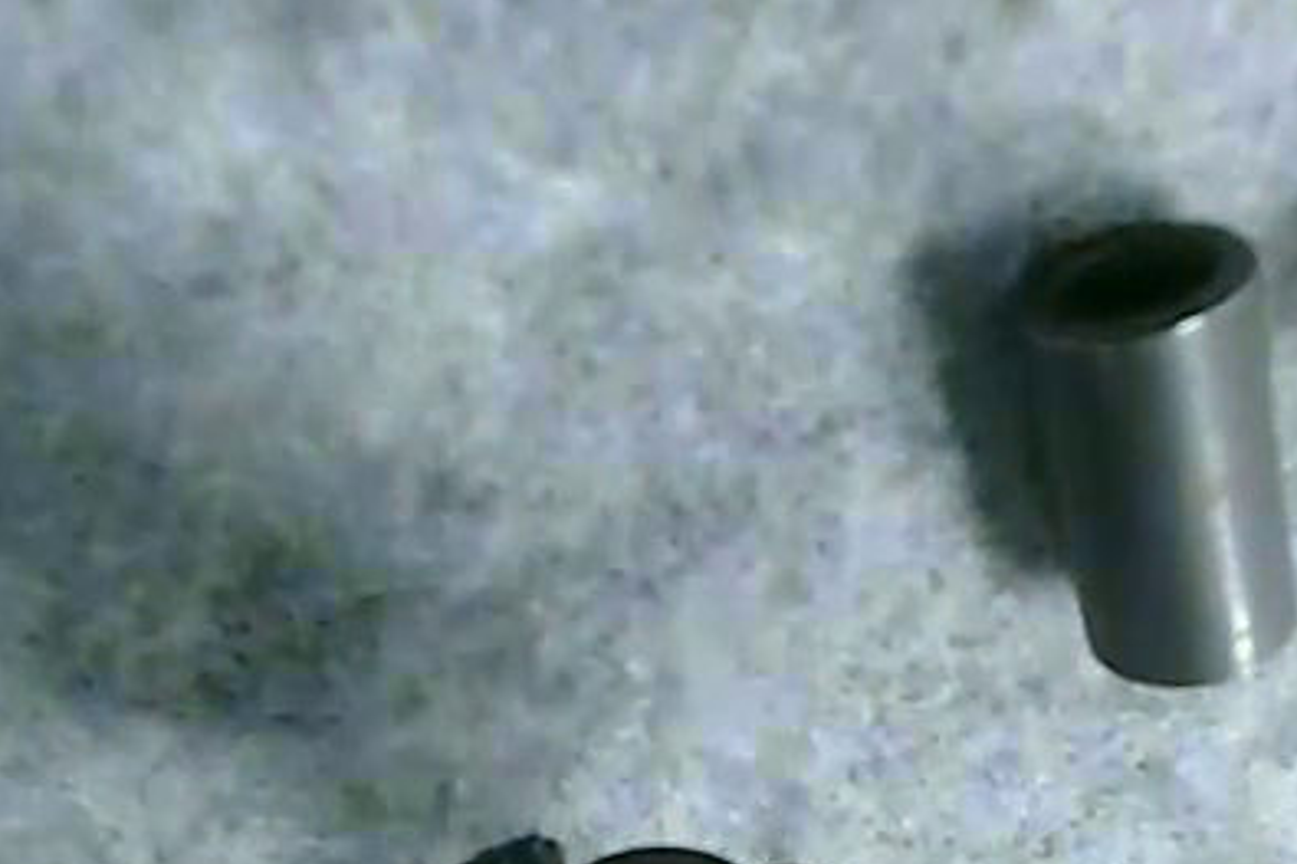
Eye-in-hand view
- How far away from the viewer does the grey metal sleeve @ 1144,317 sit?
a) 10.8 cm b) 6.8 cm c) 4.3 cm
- a)
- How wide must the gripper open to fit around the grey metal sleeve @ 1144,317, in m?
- 0.017 m
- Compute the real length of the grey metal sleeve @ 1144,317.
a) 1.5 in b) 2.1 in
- a)
